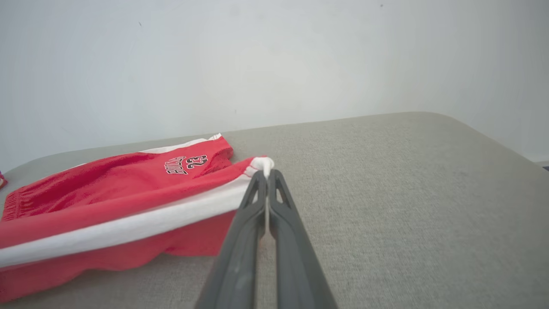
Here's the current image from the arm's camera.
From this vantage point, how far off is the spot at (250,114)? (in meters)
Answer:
Around 0.617 m.
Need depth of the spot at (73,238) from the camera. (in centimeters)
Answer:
Close to 12.9 cm.
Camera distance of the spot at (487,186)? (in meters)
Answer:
About 0.229 m from the camera.
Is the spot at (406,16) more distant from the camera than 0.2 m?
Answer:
Yes
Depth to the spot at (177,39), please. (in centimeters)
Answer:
About 52.6 cm.
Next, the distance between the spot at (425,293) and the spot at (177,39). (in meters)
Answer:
The distance is about 0.674 m.
